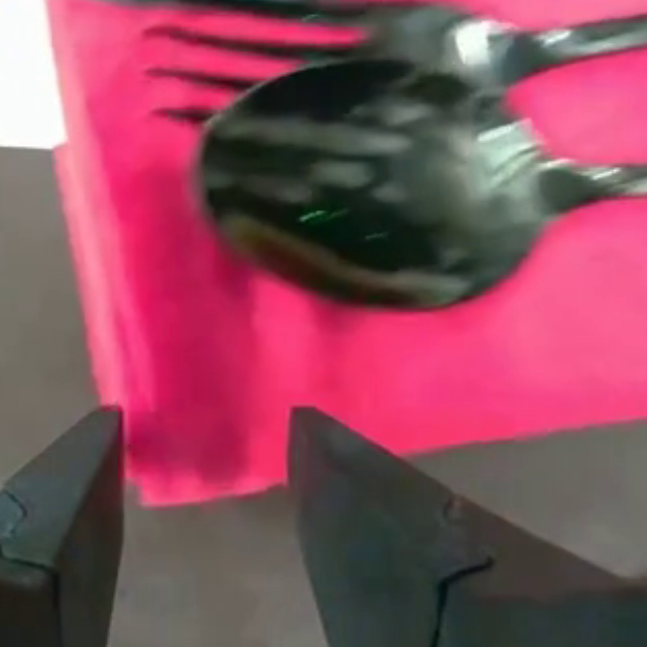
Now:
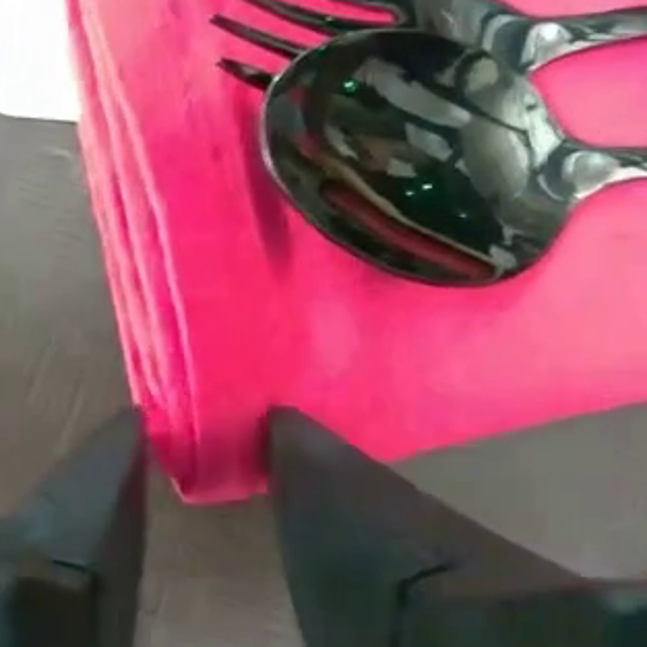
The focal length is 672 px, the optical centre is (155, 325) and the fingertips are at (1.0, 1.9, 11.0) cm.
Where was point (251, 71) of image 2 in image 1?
[197, 111]
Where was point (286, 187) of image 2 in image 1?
[220, 225]
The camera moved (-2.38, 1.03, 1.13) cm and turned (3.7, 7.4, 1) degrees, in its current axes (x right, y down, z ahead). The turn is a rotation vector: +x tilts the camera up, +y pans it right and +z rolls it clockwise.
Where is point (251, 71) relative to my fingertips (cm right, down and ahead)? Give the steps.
Same point in image 1: (197, 111)
Lens distortion: small
With the camera's turn undone = (197, 111) rotated by (-3.7, -7.4, -1) degrees = (107, 158)
Disparity in x = 107 − 251 = -144 px
Pixels from centre = 107 − 155 = -48 px
Depth = (focal length × move right − pixels from centre × move ahead) / disparity = (672 × (-2.38) − (-48) × 1.13) / (-144) = (-1599.36 − (-54.24)) / (-144) = -1545.12 / (-144) = 10.7 cm
Right of the camera = (x − centre x) × depth / focal length = (251 − 155) × 10.7 / 672 = 1.5 cm
Down from the camera = (y − centre y) × depth / focal length = (71 − 325) × 10.7 / 672 = -4.0 cm
Offset = (right, down, depth) − fingertips = (1.5, -4.0, 10.7) − (1.0, 1.9, 11.0) = (0.5, -5.9, -0.3) cm
If I closed now, would that point be between the fingertips? no
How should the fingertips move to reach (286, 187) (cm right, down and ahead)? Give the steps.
Same point in image 1: (220, 225)
Lens distortion: small
With the camera's turn undone = (220, 225) rotated by (-3.7, -7.4, -1) degrees = (131, 269)
Disparity in x = 131 − 286 = -155 px
Pixels from centre = 131 − 155 = -24 px
Depth = (focal length × move right − pixels from centre × move ahead) / disparity = (672 × (-2.38) − (-24) × 1.13) / (-155) = (-1599.36 − (-27.12)) / (-155) = -1572.24 / (-155) = 10.1 cm
Right of the camera = (x − centre x) × depth / focal length = (286 − 155) × 10.1 / 672 = 2.0 cm
Down from the camera = (y − centre y) × depth / focal length = (187 − 325) × 10.1 / 672 = -2.1 cm
Offset = (right, down, depth) − fingertips = (2.0, -2.1, 10.1) − (1.0, 1.9, 11.0) = (1.0, -4.0, -0.9) cm
If I closed now, would that point be between the fingertips? no
